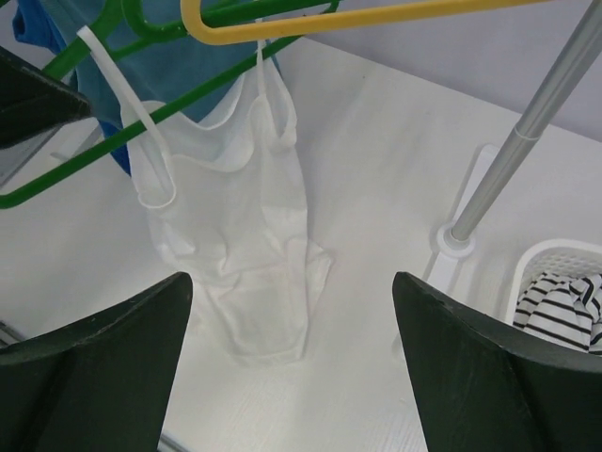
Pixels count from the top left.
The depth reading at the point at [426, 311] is 114 millimetres.
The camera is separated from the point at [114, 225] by 577 millimetres.
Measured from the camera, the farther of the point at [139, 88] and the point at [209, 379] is the point at [209, 379].
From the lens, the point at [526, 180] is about 591 millimetres away.
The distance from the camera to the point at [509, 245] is 545 millimetres.
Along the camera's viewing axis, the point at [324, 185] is 598 millimetres out.
